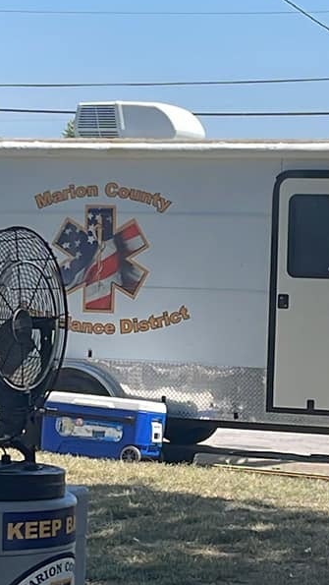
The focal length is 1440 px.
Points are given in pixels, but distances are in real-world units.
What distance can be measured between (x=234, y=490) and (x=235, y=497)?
40 cm

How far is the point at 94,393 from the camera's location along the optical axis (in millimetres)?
14017

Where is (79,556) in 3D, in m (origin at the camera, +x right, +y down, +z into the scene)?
(-0.28, 0.88, 4.80)

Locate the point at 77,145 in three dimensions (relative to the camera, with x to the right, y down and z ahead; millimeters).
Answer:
(-833, -1406, 13864)

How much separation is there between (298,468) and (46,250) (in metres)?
8.80

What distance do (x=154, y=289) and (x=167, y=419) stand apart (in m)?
1.23

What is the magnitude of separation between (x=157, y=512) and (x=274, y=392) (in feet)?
10.4

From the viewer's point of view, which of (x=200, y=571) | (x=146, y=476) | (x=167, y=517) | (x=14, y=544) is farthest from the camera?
(x=146, y=476)

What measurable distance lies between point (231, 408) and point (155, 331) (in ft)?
3.48

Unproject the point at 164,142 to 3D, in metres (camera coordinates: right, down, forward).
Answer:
(0.00, -1.42, 13.66)

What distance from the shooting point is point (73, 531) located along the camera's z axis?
4.61 m

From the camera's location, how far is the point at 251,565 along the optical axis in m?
8.43

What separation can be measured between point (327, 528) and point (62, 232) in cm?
524

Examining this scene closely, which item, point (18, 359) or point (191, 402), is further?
point (191, 402)

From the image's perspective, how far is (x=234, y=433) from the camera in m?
17.0

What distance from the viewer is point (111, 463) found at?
42.1 feet

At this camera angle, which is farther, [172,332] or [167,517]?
[172,332]

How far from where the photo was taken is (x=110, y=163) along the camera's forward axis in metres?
13.8

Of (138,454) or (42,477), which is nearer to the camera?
(42,477)

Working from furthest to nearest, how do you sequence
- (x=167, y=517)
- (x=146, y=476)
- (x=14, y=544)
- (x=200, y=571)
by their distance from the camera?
(x=146, y=476), (x=167, y=517), (x=200, y=571), (x=14, y=544)

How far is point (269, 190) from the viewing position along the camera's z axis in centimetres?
1315

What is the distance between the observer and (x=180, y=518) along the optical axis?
32.4 feet

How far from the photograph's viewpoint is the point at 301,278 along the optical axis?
510 inches
